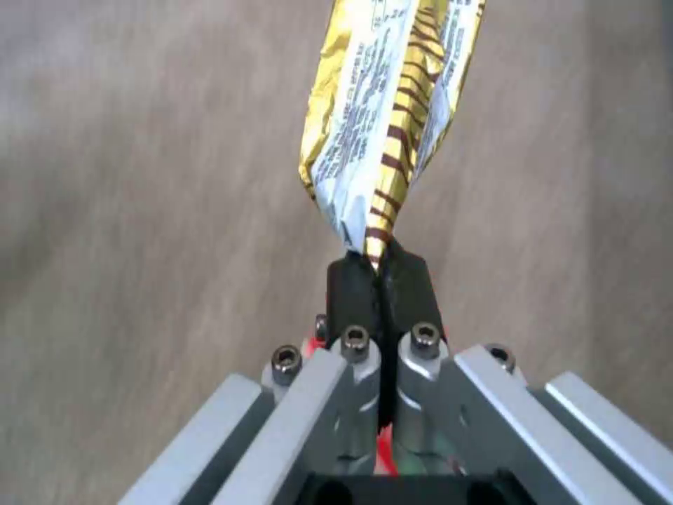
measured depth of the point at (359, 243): 12.0 cm
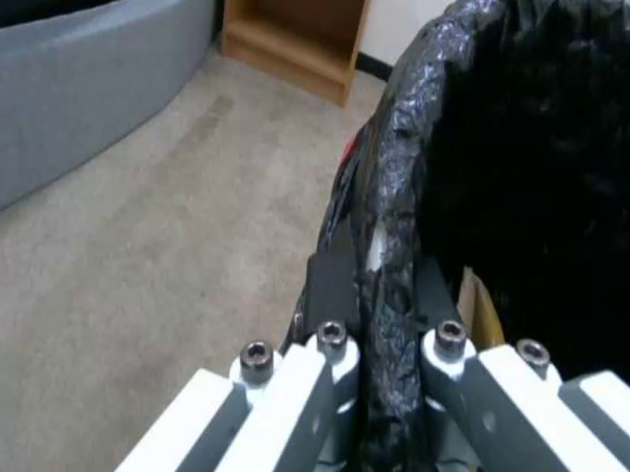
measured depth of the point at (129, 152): 76.3 cm
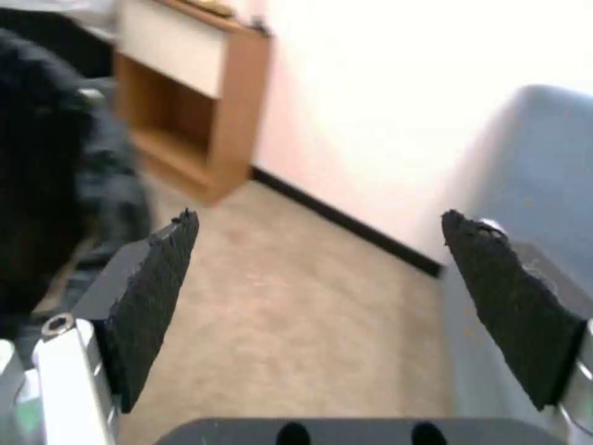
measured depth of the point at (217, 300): 73.4 cm
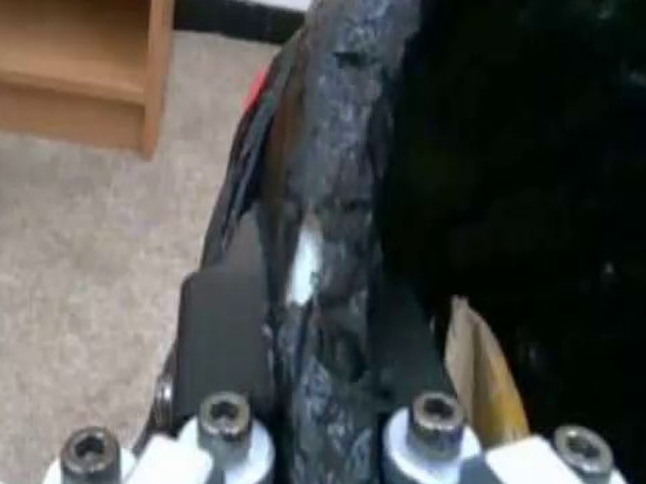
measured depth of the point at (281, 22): 106.8 cm
